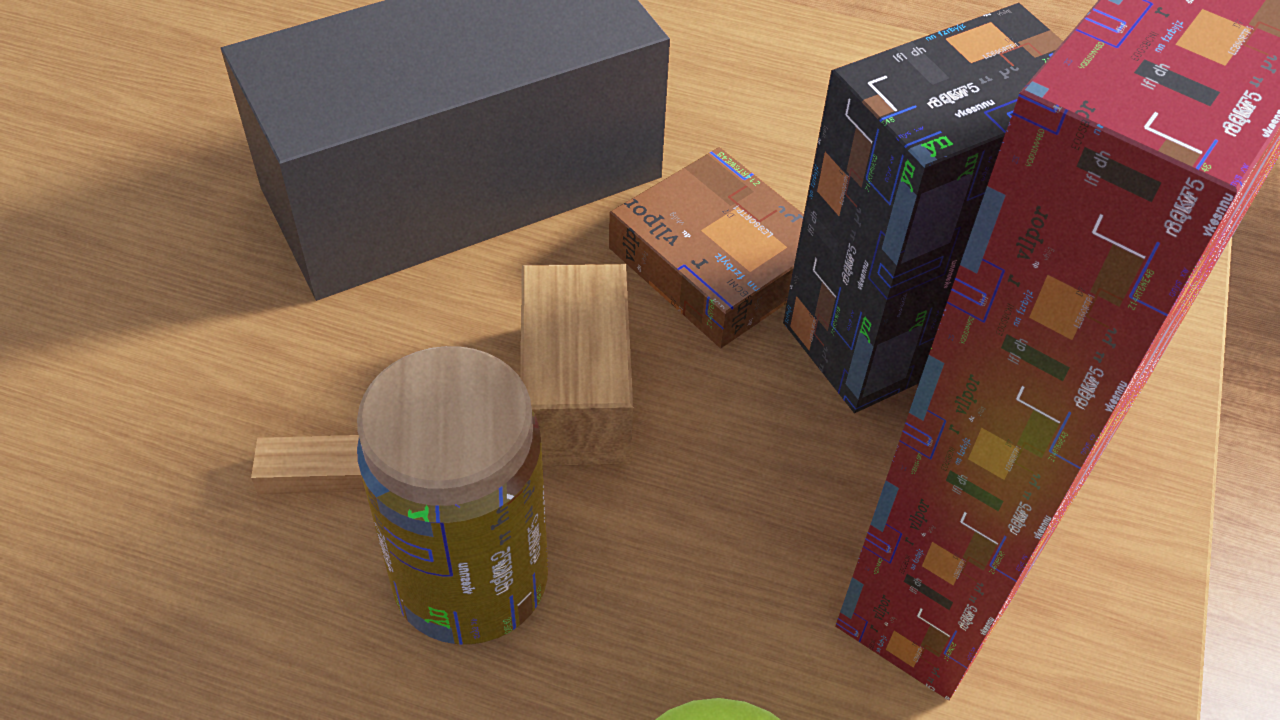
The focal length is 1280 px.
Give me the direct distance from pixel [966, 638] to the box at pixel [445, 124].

0.318 m

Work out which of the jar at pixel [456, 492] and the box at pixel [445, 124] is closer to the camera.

The jar

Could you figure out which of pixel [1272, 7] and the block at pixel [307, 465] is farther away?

The block at pixel [307, 465]

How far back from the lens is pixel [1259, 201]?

1.677 m

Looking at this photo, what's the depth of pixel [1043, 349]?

0.353 m

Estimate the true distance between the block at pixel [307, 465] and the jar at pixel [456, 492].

0.152 m

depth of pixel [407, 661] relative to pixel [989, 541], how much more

0.091 m

